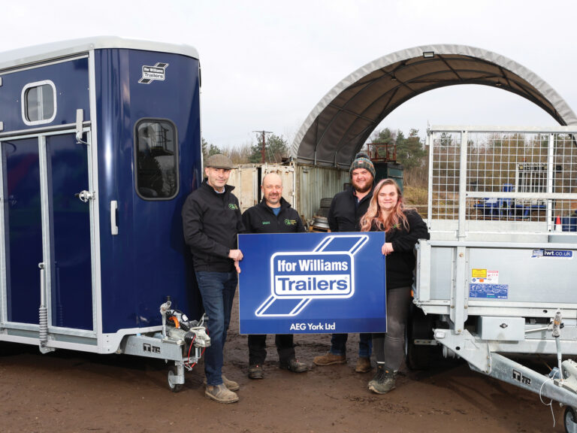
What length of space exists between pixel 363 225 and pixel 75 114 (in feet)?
8.99

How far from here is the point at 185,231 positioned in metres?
4.81

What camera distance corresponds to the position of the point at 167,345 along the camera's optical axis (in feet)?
15.2

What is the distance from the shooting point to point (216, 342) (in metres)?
4.84

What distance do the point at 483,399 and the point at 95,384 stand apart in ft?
12.0

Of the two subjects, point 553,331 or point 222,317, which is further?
point 222,317

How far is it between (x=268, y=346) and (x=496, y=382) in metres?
2.75

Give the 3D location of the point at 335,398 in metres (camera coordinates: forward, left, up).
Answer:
(4.91, -0.43, -1.65)

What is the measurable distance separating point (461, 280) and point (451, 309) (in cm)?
27

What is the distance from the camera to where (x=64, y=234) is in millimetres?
5001

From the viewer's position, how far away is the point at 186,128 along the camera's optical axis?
5.06 m

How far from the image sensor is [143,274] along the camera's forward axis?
16.0ft

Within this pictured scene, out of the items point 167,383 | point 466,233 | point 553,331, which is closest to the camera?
point 553,331

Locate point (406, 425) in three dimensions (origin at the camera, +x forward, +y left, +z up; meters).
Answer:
(4.28, -0.94, -1.65)

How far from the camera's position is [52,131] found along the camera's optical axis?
5.00 meters

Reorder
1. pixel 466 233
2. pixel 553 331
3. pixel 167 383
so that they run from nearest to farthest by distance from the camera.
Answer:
pixel 553 331 < pixel 466 233 < pixel 167 383

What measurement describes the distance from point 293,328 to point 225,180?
152 centimetres

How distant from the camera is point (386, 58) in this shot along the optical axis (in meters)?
14.4

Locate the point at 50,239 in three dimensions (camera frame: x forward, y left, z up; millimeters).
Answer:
(5106, 2183, -211)

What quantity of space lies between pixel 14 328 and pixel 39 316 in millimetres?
444

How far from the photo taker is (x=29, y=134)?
17.0 ft

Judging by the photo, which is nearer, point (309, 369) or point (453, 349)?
point (453, 349)
